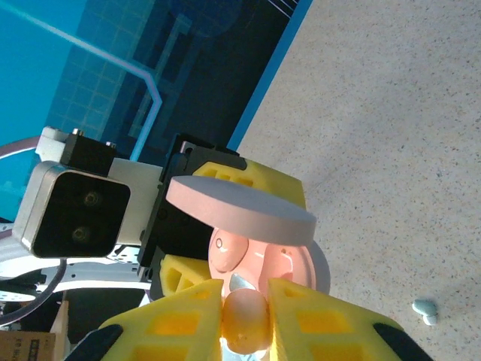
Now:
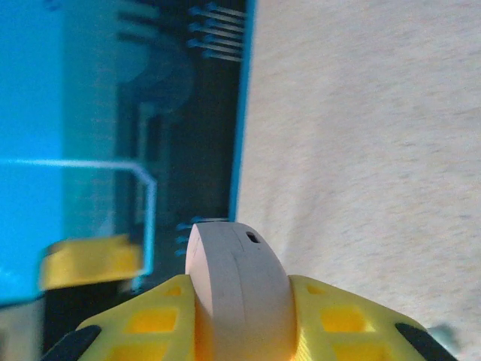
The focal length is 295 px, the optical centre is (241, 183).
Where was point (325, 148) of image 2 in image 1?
[361, 129]
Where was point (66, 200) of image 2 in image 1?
[63, 82]
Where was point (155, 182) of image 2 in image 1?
[160, 101]
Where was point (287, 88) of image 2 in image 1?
[338, 61]
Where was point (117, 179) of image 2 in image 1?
[125, 83]
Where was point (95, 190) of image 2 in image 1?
[98, 85]
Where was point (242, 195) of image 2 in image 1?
[243, 147]
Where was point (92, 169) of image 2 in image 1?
[103, 61]
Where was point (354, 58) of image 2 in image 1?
[427, 57]
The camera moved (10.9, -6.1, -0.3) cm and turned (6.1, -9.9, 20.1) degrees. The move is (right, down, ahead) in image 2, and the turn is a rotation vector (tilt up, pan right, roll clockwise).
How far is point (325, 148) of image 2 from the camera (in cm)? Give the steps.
Match in image 1: (361, 129)
Lens distortion: small
Without the rotation = (361, 129) rotated by (-6.1, 9.9, -20.1) degrees = (398, 108)
Disparity in x = 398 − 325 = 73 px
Pixels from centre = 398 − 241 = 157 px
Depth = (focal length × move right − pixels from centre × move ahead) ÷ disparity = (295 × 10.9 − 157 × (-0.3)) ÷ 73 = (3215.5 − (-47.1)) ÷ 73 = 3262.6 ÷ 73 = 44.7 cm
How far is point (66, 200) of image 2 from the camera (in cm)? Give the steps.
Match in image 1: (63, 82)
Lens distortion: small
Without the rotation = (63, 82) rotated by (-6.1, 9.9, -20.1) degrees = (113, 174)
Disparity in x = 113 − 66 = 47 px
Pixels from centre = 113 − 241 = -128 px
Depth = (focal length × move right − pixels from centre × move ahead) ÷ disparity = (295 × 10.9 − (-128) × (-0.3)) ÷ 47 = (3215.5 − 38.4) ÷ 47 = 3177.1 ÷ 47 = 67.6 cm
